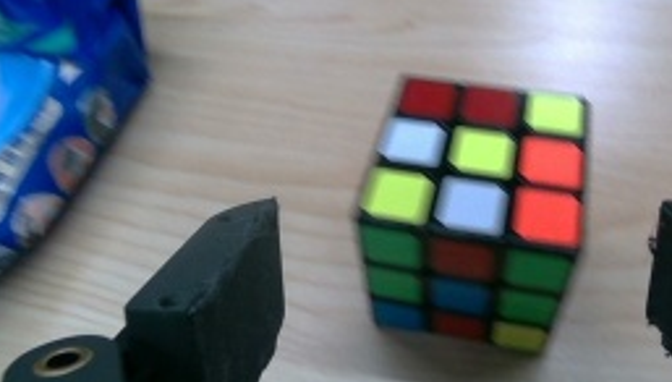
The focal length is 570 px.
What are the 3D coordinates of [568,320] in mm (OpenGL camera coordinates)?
(75, -42, -173)

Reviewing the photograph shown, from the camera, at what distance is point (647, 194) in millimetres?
200

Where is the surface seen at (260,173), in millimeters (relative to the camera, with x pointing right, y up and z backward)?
(-29, 7, -231)

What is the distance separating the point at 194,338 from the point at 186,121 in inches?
7.83

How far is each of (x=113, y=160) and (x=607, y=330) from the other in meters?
0.20

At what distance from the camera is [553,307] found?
14.5 cm

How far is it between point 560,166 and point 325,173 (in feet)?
0.34

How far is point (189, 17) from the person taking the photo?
308 mm

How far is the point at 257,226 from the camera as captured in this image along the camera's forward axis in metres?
0.09

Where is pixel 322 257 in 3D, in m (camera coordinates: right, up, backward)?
(-0.004, -0.023, -0.202)

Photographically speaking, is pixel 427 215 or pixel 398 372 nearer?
pixel 427 215

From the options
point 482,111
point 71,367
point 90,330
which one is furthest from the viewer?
point 90,330

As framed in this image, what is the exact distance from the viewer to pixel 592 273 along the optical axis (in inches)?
7.19

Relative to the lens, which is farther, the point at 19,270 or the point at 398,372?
the point at 19,270

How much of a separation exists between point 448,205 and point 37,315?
147mm

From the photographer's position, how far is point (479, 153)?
148 mm

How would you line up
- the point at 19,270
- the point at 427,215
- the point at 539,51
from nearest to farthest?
the point at 427,215, the point at 19,270, the point at 539,51

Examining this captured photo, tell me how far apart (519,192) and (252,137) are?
0.445ft

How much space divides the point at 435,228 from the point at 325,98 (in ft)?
0.44

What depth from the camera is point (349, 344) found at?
18.0 cm

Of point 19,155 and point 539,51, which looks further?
point 539,51

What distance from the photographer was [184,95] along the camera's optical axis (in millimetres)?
268

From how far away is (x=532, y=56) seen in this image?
25.7 centimetres
